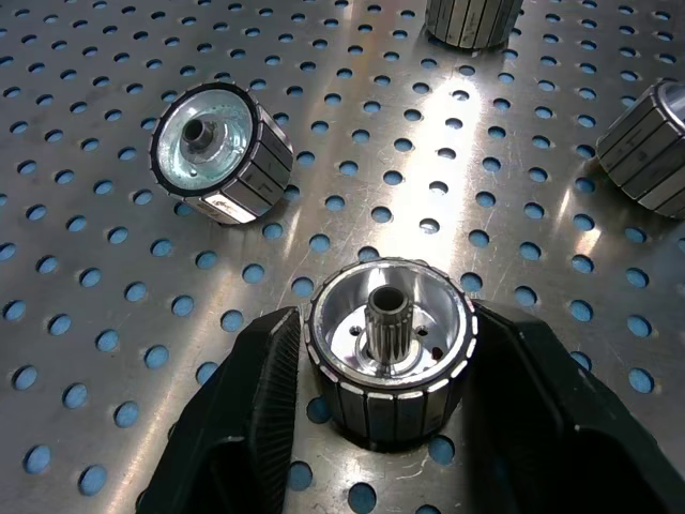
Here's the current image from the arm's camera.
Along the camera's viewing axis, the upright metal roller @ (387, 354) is 8.9 centimetres out.
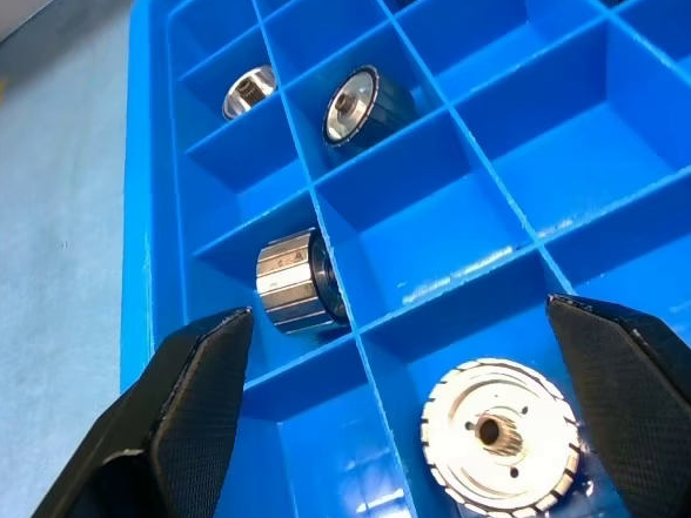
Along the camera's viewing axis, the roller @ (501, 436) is 11.1 centimetres out.
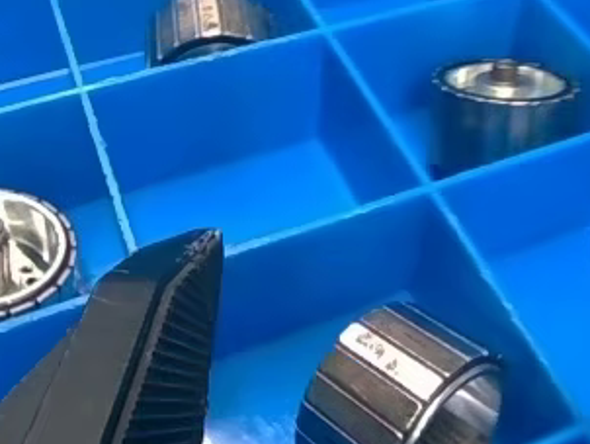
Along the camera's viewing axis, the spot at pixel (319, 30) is 16.9 centimetres out.
